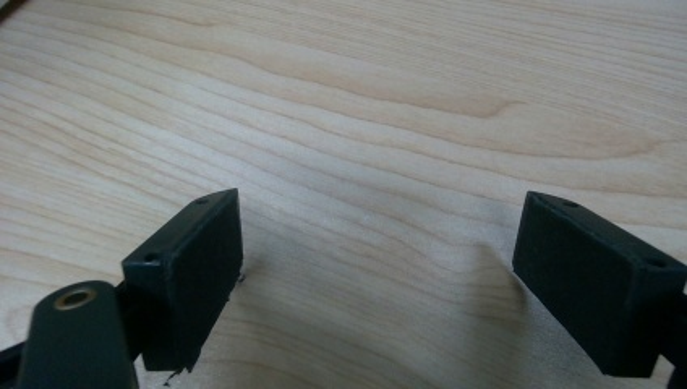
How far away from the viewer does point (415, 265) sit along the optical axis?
0.11 meters

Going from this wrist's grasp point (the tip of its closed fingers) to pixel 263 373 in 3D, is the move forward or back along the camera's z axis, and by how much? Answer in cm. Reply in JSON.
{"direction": "back", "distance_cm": 2.0}

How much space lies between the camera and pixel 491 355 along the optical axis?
9.4 centimetres

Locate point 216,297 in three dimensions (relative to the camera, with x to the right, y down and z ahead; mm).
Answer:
(-28, 23, 78)

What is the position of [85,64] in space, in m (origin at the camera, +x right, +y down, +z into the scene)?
(-0.110, -0.055, 0.149)

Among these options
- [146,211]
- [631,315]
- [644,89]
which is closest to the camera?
[631,315]

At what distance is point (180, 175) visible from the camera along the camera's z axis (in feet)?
0.40

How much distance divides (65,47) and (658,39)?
0.853 ft

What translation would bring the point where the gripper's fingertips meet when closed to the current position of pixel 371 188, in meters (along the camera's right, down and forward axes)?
(0.001, -0.008, 0.006)

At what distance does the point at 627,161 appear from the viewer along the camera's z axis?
0.405 feet

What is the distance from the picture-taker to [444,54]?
150 mm

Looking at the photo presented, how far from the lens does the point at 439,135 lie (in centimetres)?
12.9

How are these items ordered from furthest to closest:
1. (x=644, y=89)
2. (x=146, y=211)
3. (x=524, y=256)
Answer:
(x=644, y=89)
(x=146, y=211)
(x=524, y=256)

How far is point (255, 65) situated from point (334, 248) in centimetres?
8.8

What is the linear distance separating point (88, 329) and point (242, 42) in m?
0.14

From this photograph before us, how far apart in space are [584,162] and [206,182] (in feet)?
0.43

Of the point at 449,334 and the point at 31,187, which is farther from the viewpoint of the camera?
the point at 31,187

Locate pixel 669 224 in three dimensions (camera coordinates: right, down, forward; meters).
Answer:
(0.105, 0.010, 0.112)

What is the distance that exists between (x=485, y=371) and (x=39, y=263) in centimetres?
13.4

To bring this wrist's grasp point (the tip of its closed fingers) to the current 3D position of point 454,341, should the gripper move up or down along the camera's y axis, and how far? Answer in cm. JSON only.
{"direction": "down", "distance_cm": 3.4}

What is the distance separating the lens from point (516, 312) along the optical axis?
3.91 inches

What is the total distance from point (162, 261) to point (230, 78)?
4.07 inches

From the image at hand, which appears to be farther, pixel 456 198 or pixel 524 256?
pixel 456 198

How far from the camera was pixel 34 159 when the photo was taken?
4.96 inches

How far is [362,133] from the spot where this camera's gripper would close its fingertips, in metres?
0.03

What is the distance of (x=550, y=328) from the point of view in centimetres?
9.7

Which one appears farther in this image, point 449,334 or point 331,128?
point 331,128
